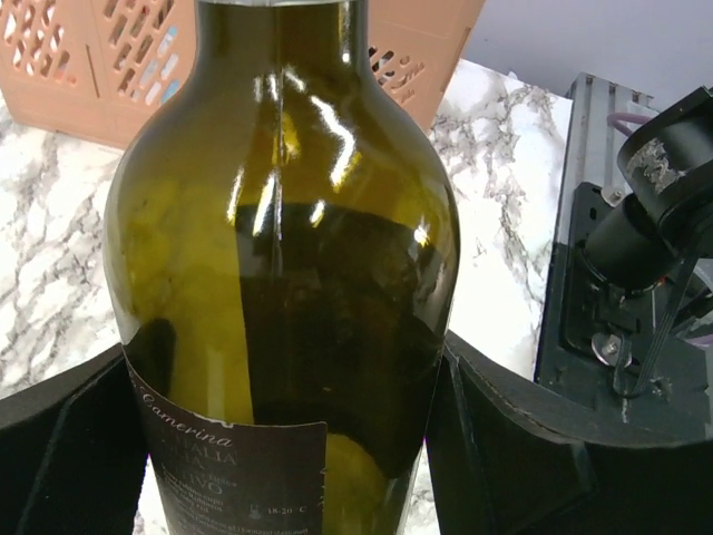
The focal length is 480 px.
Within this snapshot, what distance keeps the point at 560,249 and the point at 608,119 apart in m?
0.233

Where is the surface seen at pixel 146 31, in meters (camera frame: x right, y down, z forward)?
(-0.138, -0.154, 0.305)

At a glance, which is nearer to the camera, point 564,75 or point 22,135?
point 22,135

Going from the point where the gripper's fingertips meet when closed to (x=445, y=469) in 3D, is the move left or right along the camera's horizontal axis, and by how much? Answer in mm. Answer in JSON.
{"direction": "right", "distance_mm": 41}

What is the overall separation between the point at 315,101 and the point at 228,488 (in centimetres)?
7.7

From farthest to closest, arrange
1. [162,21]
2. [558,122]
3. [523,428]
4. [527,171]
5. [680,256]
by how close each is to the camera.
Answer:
1. [558,122]
2. [527,171]
3. [680,256]
4. [162,21]
5. [523,428]

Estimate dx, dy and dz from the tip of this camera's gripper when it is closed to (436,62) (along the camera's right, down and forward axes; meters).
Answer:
(0.069, -0.147, 0.155)

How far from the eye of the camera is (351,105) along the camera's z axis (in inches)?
3.29

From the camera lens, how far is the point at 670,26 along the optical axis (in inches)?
21.95

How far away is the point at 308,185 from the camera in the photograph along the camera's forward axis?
0.257 ft

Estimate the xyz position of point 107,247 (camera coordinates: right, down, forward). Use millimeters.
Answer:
(-48, -4, 89)

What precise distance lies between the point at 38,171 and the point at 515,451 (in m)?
0.401

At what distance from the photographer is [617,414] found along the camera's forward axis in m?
0.347

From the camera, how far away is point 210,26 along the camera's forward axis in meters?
0.078

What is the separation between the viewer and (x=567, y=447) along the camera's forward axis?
0.211 ft

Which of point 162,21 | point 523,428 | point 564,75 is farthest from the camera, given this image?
point 564,75

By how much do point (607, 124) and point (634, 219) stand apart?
0.798 feet

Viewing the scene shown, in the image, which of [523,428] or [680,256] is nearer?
[523,428]

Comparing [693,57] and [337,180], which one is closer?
[337,180]

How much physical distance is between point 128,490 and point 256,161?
8.2cm

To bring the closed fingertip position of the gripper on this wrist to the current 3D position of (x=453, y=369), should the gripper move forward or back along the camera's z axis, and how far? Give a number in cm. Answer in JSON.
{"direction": "back", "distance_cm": 3.8}

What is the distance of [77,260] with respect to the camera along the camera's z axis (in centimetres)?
31.8

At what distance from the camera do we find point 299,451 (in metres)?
0.092

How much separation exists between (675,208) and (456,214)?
11.14 inches

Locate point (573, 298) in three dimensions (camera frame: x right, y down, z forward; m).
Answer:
(0.170, 0.024, 0.395)

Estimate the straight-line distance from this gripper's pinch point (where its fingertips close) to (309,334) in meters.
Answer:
0.066

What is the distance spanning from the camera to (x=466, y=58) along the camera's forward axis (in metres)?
0.644
